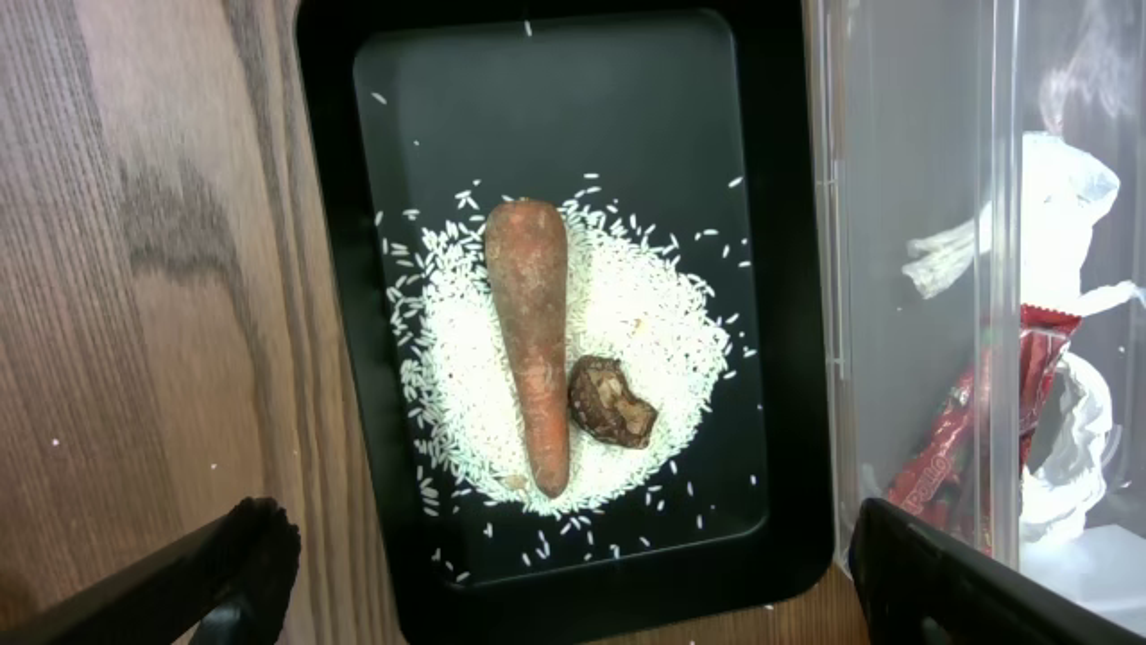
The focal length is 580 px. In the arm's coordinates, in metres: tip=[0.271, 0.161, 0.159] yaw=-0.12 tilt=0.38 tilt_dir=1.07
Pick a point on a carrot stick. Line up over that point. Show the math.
Carrot stick: at (534, 323)
Spot straight below the gripper: (519, 371)
Gap right in the image ~ 0.006 m
Gap up in the image ~ 0.020 m
Image right, in the arm's axes = (cos(yaw), sin(yaw)) = (cos(-0.12), sin(-0.12)) = (0.993, -0.120)
Image up, in the arm's axes = (-sin(yaw), cos(yaw)) = (0.120, 0.993)
Move = gap right * image right + gap up * image up = 0.006 * (0.993, -0.120) + 0.020 * (0.120, 0.993) = (0.008, 0.019) m
Goal = tip + move = (0.271, 0.161) + (0.008, 0.019) = (0.279, 0.180) m
Distance to move = sqrt(0.008**2 + 0.019**2) = 0.021 m
Lined up to begin with (within 0.02 m)? 0.021 >= 0.02, so no
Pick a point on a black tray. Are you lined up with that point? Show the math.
Black tray: at (341, 269)
Spot straight below the gripper: (519, 371)
Gap right in the image ~ -0.070 m
Gap up in the image ~ 0.041 m
Image right, in the arm's axes = (cos(yaw), sin(yaw)) = (cos(-0.12), sin(-0.12)) = (0.993, -0.120)
Image up, in the arm's axes = (-sin(yaw), cos(yaw)) = (0.120, 0.993)
Move = gap right * image right + gap up * image up = -0.070 * (0.993, -0.120) + 0.041 * (0.120, 0.993) = (-0.065, 0.049) m
Goal = tip + move = (0.271, 0.161) + (-0.065, 0.049) = (0.206, 0.210) m
Distance to move = sqrt((-0.065)**2 + 0.049**2) = 0.081 m
Lined up (within 0.02 m)? 0.081 >= 0.02, so no
